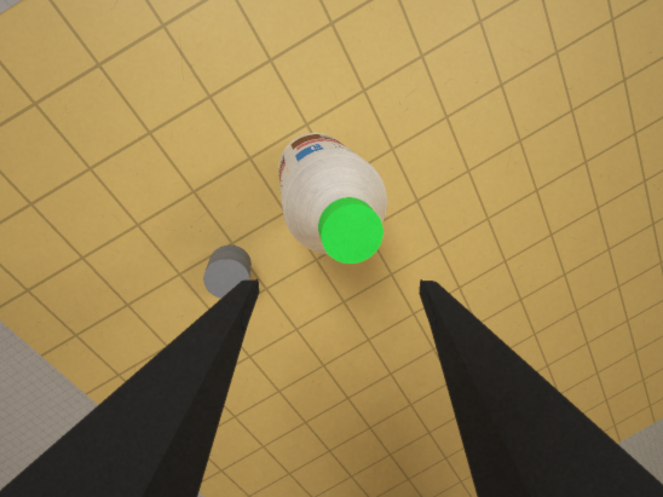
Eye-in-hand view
Q: Less than 26 cm from the camera: is that where the bottle seen at (329,185) is? (yes/no)
A: Yes.
Q: Let me know the depth of the cylinder seen at (226,270). (Unit: centimetres)
A: 32.3 cm.
Q: How far is the bottle seen at (329,185) from pixel (192,5)? (Unit: centimetres)
A: 19.0 cm.
Q: Pixel (192,5) or pixel (422,213): which one is farther away from the camera?
A: Pixel (422,213).
Q: I'd like the distance from the camera to pixel (312,354). (Unit: centimetres)
A: 40.8 cm.
Q: Along the viewing direction, how far away is pixel (632,166)? (Unit: centimetres)
A: 38.0 cm.
Q: How far back from the lens is pixel (52,16)? (Unit: centimetres)
A: 27.0 cm.
Q: Say how far pixel (598,3) is from pixel (52,16). (Unit: centimetres)
A: 42.4 cm.
